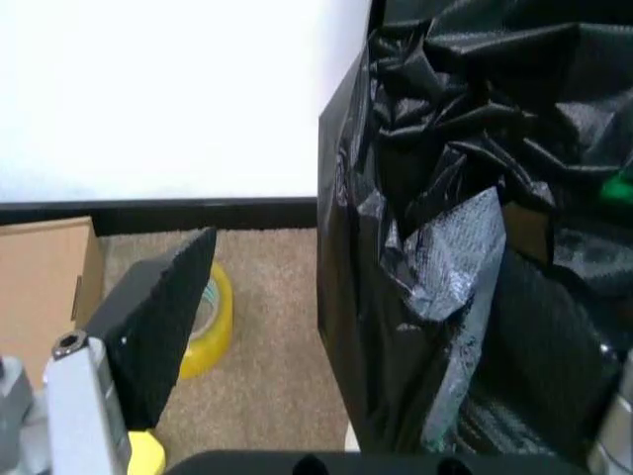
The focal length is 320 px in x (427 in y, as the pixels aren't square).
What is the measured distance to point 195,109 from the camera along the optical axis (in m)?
0.384

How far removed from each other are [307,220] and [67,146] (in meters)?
0.340

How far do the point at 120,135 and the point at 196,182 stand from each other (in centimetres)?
10.6

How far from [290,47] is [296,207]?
0.216m

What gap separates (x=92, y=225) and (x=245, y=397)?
30.1cm

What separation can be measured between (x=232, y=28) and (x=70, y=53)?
167 millimetres

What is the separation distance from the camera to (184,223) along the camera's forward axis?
514 mm

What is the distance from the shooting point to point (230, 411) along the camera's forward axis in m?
0.402

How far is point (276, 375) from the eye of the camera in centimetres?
43.3

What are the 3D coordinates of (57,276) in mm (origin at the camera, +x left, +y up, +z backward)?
(312, -32, -383)

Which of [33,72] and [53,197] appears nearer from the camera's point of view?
[33,72]

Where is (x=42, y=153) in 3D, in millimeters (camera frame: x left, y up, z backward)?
(332, 79, -384)

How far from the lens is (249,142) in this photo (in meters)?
0.432

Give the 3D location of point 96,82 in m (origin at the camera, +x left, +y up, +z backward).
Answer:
(0.239, 0.129, -0.345)

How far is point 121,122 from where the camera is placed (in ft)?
1.234

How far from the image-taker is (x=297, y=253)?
0.540 m

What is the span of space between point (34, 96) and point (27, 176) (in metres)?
0.101

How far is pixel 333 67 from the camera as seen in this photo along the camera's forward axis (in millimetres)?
384

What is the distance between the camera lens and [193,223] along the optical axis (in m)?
0.517

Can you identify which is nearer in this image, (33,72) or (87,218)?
(33,72)
